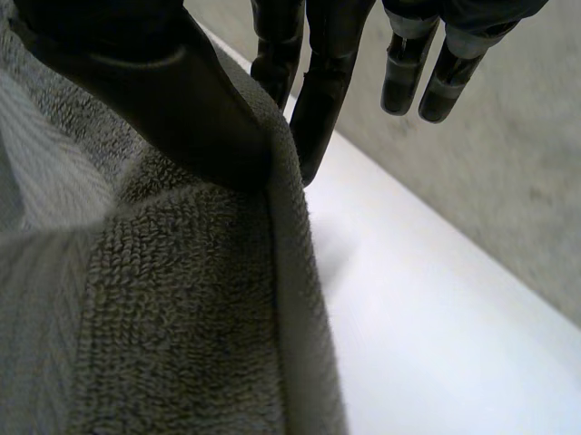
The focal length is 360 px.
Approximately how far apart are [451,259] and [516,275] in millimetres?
149

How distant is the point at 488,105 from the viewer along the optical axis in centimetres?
48.7

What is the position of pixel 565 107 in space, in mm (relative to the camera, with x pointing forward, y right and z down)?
(451, 354, -137)

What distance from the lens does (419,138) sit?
539mm

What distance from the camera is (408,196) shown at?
0.545m

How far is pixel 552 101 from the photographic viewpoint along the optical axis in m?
0.455

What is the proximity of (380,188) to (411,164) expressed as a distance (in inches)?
3.26

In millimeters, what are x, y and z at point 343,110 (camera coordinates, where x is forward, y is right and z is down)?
(579, 91, -169)

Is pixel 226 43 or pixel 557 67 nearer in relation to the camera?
pixel 557 67

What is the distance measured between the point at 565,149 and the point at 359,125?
0.913ft

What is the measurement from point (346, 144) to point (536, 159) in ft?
0.862

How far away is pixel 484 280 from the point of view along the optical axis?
46.8 cm

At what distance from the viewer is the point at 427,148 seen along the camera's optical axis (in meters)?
0.538

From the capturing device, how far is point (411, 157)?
1.809ft

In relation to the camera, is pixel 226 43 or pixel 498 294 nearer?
pixel 498 294

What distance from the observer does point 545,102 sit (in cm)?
45.9

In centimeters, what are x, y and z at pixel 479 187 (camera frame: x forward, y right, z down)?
(52.0, 28.1, -4.0)

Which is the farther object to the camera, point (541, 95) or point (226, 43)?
point (226, 43)

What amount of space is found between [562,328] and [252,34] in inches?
25.58

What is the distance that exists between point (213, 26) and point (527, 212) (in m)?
0.597

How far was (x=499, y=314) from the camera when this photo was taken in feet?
1.399
